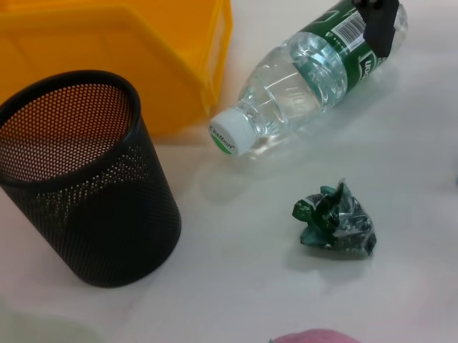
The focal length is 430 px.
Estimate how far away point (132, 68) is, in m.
0.289
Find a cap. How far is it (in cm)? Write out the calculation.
Pixel: (232, 132)
Edge pixels: (221, 113), (244, 152)
Span in the image = sqrt((244 - 221)^2 + (152 - 113)^2) = 45 px
True span: about 3.0 cm
Depth = focal length * true span / span in the image = 430 * 3.0 / 45 = 28.7 cm
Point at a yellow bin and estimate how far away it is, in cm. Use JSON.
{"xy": [167, 46], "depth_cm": 26.9}
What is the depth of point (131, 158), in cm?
21.2
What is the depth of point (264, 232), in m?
0.276
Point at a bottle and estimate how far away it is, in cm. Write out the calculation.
Pixel: (308, 74)
Edge pixels: (215, 141), (362, 36)
Span in the image = sqrt((362 - 215)^2 + (141 - 36)^2) = 181 px
True span: about 12.8 cm
Depth = focal length * true span / span in the image = 430 * 12.8 / 181 = 30.4 cm
